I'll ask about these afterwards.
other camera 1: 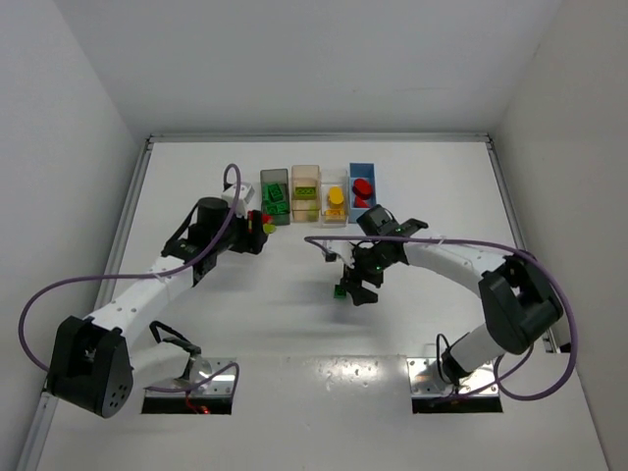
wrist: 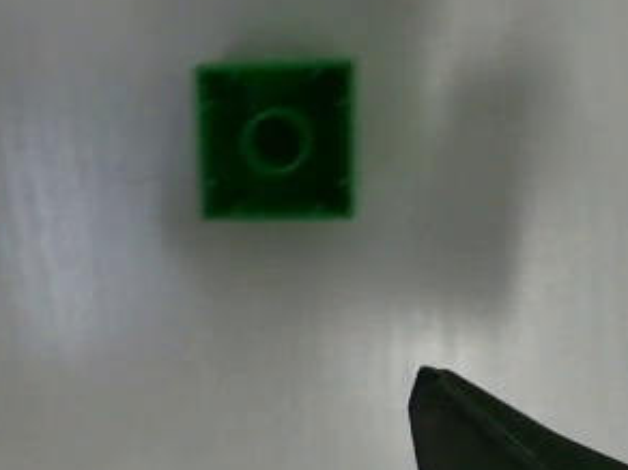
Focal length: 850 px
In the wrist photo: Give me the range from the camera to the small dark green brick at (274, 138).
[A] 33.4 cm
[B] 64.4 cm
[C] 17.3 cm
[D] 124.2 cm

C

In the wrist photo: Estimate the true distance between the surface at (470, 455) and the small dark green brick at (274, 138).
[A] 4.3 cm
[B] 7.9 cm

B

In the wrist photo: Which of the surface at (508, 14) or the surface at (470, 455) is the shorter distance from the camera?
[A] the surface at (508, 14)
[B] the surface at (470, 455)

B

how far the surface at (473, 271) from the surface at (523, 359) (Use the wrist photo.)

2.4 cm

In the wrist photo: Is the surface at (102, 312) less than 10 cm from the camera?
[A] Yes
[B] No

B

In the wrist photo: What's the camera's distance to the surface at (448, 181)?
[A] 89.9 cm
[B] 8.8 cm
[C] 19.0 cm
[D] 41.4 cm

C

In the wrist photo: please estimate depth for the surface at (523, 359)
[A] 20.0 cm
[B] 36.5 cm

A

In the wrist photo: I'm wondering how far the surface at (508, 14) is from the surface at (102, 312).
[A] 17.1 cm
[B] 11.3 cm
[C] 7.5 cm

B

